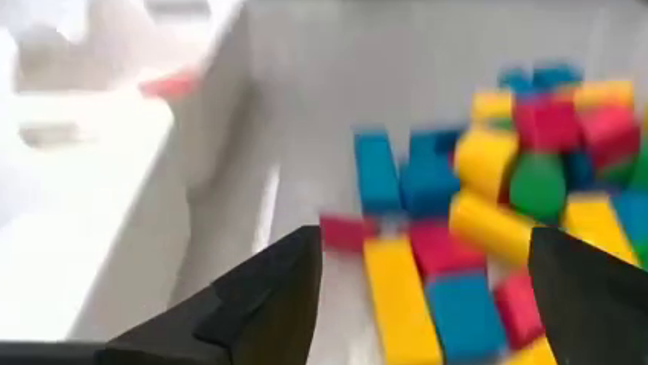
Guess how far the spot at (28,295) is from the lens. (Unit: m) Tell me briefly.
Looks like 0.283m.
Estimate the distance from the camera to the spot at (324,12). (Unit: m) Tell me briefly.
0.571m, roughly.
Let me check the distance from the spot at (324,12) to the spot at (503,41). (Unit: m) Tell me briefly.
It comes to 0.207m.
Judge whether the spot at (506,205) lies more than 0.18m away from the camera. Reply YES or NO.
YES
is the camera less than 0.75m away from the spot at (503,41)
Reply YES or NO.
YES
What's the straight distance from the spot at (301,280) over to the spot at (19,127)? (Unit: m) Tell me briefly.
That's roughly 0.263m.
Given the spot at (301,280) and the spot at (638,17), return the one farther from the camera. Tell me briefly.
The farther one is the spot at (638,17).
